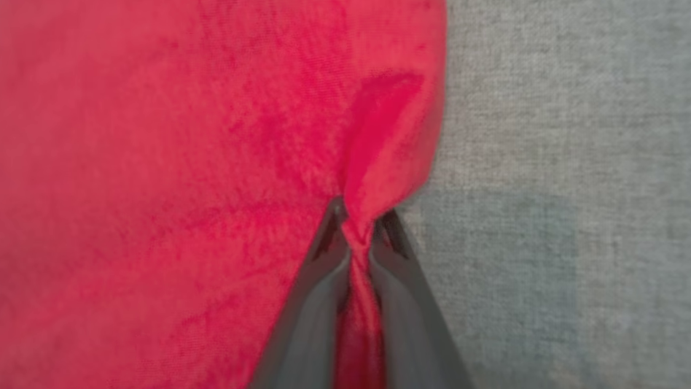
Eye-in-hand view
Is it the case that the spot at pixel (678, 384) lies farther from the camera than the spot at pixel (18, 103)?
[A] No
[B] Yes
[A]
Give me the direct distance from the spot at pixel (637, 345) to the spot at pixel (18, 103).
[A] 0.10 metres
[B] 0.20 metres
[B]
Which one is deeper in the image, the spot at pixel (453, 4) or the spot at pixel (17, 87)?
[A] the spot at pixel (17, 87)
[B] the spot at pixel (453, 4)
[A]
